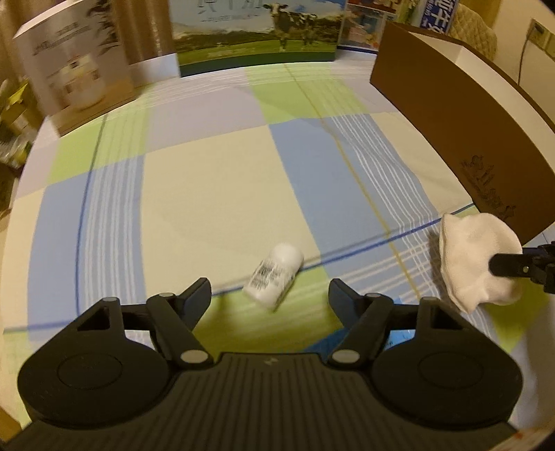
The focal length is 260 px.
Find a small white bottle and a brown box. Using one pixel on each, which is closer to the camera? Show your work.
Small white bottle: pixel (272, 278), depth: about 17.6 cm
Brown box: pixel (482, 124), depth: about 20.3 cm
Comparison: 17.6 < 20.3
Closer to the camera: small white bottle
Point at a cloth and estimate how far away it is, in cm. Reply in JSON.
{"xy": [469, 240], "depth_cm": 17.1}
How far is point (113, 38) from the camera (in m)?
0.22
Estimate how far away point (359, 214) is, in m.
0.23
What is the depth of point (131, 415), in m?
0.04
